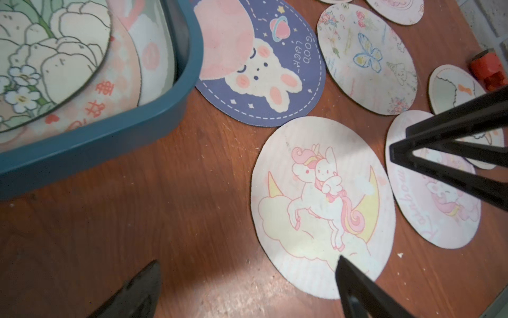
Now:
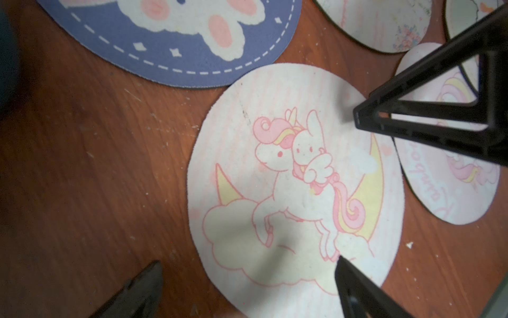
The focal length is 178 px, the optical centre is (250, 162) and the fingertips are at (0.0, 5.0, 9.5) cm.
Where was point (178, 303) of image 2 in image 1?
[239, 253]
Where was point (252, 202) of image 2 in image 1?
[288, 198]
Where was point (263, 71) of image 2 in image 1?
[300, 120]
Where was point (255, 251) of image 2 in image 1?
[288, 231]
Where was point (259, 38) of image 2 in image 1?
[298, 101]
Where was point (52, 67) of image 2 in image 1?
[190, 109]
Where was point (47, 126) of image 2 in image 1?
[184, 138]
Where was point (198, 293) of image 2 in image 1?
[251, 251]
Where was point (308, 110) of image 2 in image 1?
[326, 146]
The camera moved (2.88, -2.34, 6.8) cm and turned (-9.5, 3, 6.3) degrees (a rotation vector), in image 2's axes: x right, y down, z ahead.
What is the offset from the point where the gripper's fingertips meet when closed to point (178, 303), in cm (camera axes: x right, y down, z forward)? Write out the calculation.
Match in image 1: (239, 253)
Lens distortion: small
Without the rotation = (239, 253) rotated by (9.5, -3, -6.3) degrees = (239, 220)
Disparity in y = 220 - 303 = -83 px
Pixels from centre = 220 - 162 = 58 px
Depth = (focal length · move down - pixels from centre · move ahead) / disparity = (178 · (-2.34) - 58 · 6.8) / (-83) = (-416.52 - 394.4) / (-83) = -810.92 / (-83) = 9.8 cm
Right of the camera ≈ -3.9 cm
Down from the camera ≈ 7.2 cm
Offset = (right, down, depth) - fingertips = (-3.9, 7.2, 9.8) - (0.0, 5.0, 9.5) = (-3.9, 2.2, 0.3) cm
Is that point where the fingertips would close? no
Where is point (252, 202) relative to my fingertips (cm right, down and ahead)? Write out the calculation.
Match in image 1: (288, 198)
Lens distortion: small
Without the rotation = (288, 198) rotated by (9.5, -3, -6.3) degrees = (280, 164)
Disparity in y = 164 - 202 = -38 px
Pixels from centre = 164 - 162 = 2 px
Depth = (focal length · move down - pixels from centre · move ahead) / disparity = (178 · (-2.34) - 2 · 6.8) / (-38) = (-416.52 - 13.6) / (-38) = -430.12 / (-38) = 11.3 cm
Right of the camera ≈ 0.2 cm
Down from the camera ≈ 2.3 cm
Offset = (right, down, depth) - fingertips = (0.2, 2.3, 11.3) - (0.0, 5.0, 9.5) = (0.2, -2.7, 1.8) cm
Is that point where the fingertips would close? no
